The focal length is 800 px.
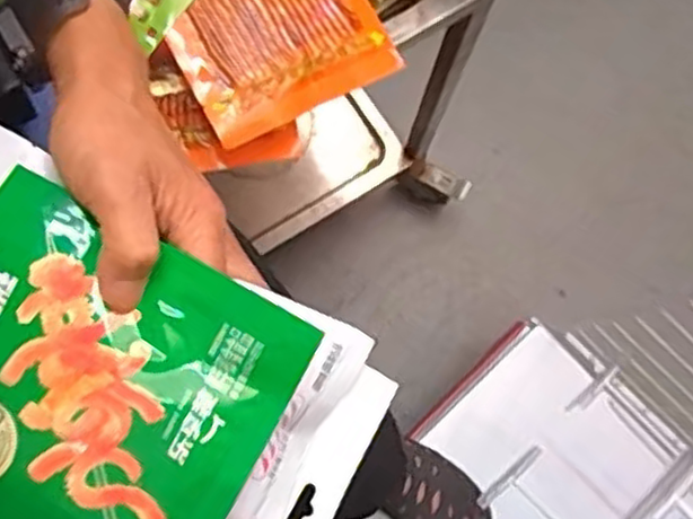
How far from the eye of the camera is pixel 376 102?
1.251 metres

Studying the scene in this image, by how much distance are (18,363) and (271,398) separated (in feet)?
0.366

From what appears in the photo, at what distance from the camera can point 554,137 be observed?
1444 millimetres

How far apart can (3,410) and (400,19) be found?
55.0 centimetres

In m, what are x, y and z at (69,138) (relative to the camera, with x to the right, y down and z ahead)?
(-0.121, -0.053, 0.336)

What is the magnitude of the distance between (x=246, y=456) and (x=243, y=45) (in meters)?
0.385

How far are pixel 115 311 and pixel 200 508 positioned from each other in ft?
0.301

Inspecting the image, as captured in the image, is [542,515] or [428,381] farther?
[428,381]

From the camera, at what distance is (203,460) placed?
34.2cm

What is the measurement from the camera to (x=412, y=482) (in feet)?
3.602

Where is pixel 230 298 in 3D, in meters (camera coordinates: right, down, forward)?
(-0.052, 0.017, 0.348)

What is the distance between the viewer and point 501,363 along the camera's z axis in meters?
1.226

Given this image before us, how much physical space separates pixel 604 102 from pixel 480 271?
0.383 metres

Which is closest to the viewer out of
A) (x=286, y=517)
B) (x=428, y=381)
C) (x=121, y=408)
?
(x=121, y=408)

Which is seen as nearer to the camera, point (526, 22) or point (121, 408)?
point (121, 408)

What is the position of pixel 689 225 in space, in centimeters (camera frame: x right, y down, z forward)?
(57.2, -6.0, 139.2)

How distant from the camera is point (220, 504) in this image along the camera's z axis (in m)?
0.342

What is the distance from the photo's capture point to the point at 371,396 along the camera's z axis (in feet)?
1.375

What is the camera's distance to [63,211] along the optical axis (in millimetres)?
356

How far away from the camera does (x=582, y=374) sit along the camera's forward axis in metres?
1.197

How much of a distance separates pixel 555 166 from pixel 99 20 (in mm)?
1169

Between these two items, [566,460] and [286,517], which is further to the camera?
[566,460]

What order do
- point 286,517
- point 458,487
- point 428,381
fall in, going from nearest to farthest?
point 286,517, point 458,487, point 428,381
